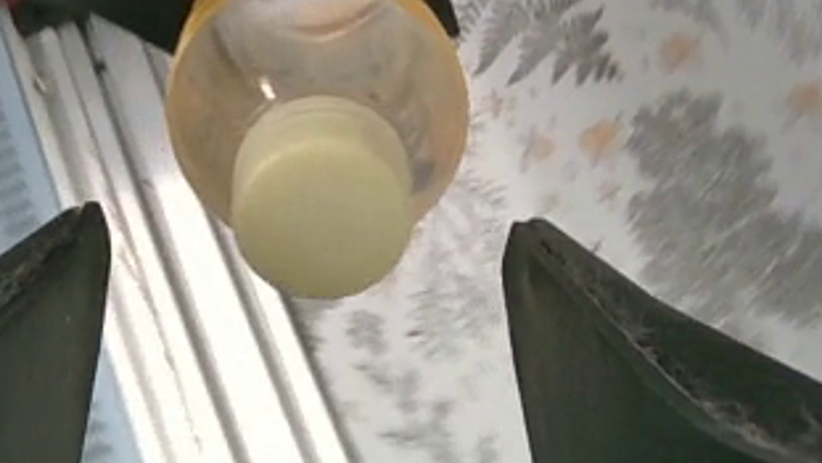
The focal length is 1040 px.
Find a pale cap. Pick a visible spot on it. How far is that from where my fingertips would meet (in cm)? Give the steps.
Where the fingertips would meet: pixel (304, 235), depth ≈ 14.9 cm
Pale cap: pixel (321, 194), depth ≈ 16.6 cm
Ahead = object depth − fingertip depth = 16.6 − 14.9 = 1.7 cm
Right of the fingertips ≈ 0.2 cm
Down from the fingertips ≈ -0.4 cm
Distance = √(ahead² + right² + down²) = √(1.7² + 0.2² + (-0.4)²) = 1.8 cm
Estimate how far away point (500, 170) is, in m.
0.499
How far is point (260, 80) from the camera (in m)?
0.196
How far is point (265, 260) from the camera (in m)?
0.169
